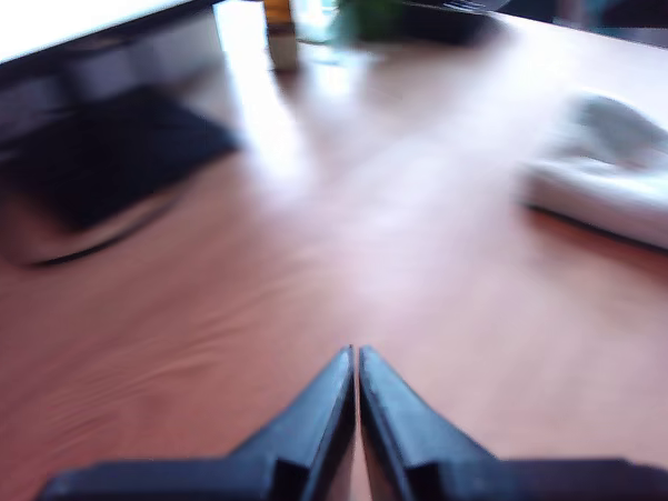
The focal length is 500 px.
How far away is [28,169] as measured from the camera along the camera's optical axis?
0.461 metres

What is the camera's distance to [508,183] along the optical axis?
42.8 centimetres

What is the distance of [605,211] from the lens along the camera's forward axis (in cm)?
36.5

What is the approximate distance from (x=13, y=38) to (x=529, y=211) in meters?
0.398

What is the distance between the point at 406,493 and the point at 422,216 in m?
0.339

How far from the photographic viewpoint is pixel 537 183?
0.394 m

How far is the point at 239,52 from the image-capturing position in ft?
2.147

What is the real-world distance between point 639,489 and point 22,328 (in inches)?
14.60

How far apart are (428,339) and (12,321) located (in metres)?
0.275

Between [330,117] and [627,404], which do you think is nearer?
[627,404]

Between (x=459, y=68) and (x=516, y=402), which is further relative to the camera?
(x=459, y=68)

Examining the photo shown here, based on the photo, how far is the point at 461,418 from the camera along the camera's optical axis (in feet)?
0.892

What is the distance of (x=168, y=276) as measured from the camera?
365 millimetres

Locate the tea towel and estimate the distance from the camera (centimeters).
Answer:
(615,180), 38.2 centimeters

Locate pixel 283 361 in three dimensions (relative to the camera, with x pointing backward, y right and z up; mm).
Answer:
(-308, -31, -68)

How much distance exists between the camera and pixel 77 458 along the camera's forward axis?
0.269 meters

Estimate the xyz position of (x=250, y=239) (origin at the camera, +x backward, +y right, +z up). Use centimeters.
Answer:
(-39.1, -6.5, 0.9)

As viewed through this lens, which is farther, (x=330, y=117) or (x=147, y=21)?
(x=330, y=117)
